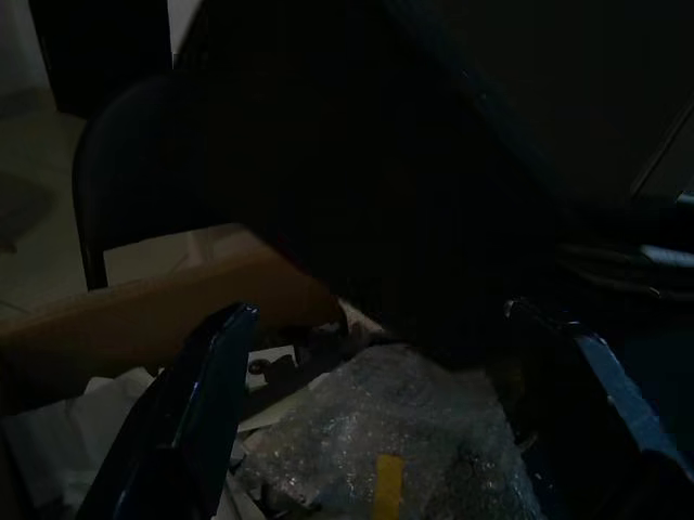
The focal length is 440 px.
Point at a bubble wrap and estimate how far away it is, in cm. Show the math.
Location: (388, 401)
Edge pixels: (266, 432), (511, 432)
Apparent size = 511 - 266 = 245 px
Physical size ≈ 18.6 cm
Distance = focal length · physical size / apparent size = 440 · 18.6 / 245 = 33.4 cm
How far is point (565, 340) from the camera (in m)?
0.082
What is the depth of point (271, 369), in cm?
43.7
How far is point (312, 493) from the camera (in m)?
0.273
